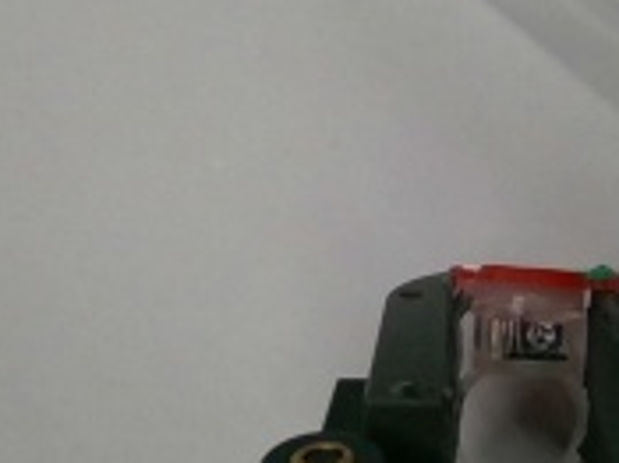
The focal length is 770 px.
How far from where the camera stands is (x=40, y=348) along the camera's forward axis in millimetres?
144

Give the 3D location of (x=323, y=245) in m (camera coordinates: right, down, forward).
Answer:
(0.003, 0.003, 0.134)

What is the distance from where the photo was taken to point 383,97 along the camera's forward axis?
14.2 cm

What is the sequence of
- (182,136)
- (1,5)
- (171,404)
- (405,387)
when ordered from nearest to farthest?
(405,387)
(171,404)
(182,136)
(1,5)

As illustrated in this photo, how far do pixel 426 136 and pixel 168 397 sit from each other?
0.063m

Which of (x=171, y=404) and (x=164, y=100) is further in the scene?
(x=164, y=100)

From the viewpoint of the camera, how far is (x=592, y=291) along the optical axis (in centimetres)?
8.6

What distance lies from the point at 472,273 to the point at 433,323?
0.012 m

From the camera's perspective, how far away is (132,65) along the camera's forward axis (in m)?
0.164

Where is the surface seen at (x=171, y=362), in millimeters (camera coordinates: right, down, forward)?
(-22, 22, 134)

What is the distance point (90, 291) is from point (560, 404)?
0.294ft

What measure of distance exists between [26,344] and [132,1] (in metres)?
0.074

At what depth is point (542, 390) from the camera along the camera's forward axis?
8.9 cm

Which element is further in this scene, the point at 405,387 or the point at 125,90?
the point at 125,90

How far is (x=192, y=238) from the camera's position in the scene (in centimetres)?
14.3

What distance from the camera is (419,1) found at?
148 mm

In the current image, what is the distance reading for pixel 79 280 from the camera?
0.482 ft

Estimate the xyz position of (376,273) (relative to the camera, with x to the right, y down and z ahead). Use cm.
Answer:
(1.2, 0.7, 12.9)

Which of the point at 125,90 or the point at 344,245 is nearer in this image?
the point at 344,245

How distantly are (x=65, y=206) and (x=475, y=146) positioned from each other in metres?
0.078

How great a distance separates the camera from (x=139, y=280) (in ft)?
0.469

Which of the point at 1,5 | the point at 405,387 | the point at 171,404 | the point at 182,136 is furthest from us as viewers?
the point at 1,5

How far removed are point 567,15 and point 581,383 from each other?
0.077m
